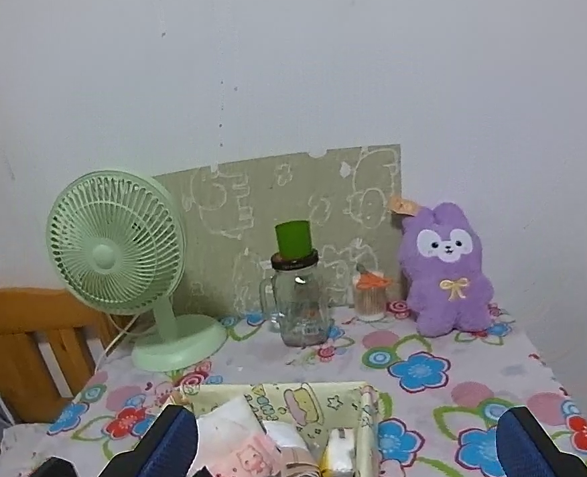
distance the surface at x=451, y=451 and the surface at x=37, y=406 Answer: My estimate is 100.5cm.
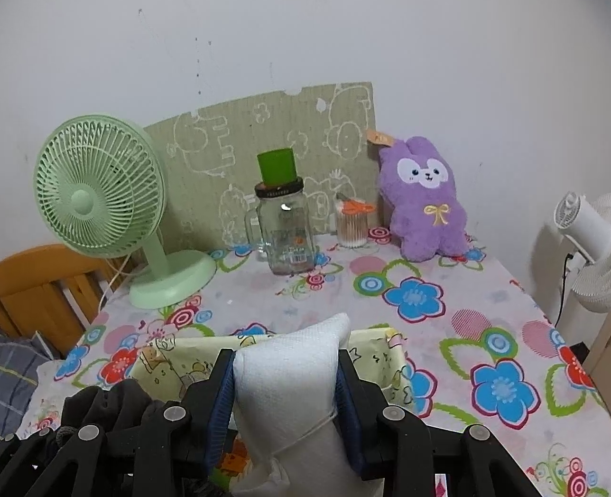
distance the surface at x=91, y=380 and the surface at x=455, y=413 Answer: My estimate is 43.0cm.
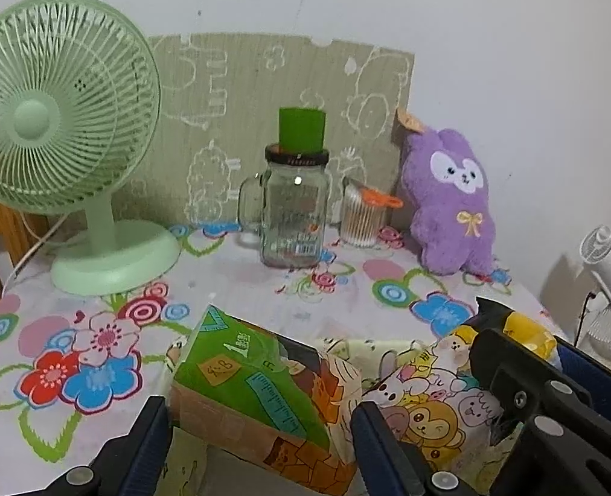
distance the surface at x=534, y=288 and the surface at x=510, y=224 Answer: My estimate is 20.6cm.
